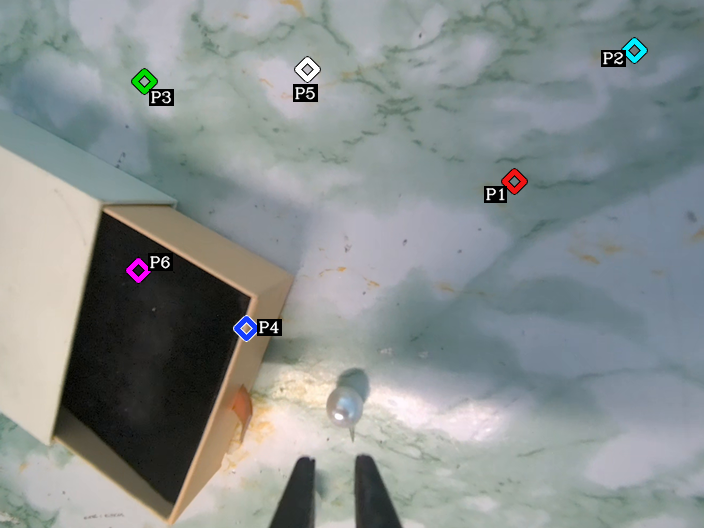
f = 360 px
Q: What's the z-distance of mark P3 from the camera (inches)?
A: 5.4
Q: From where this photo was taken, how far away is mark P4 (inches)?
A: 4.1
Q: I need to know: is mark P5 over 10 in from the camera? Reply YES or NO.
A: NO
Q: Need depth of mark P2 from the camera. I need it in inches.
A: 4.2
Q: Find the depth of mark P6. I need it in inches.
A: 4.4
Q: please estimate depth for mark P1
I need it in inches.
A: 4.6
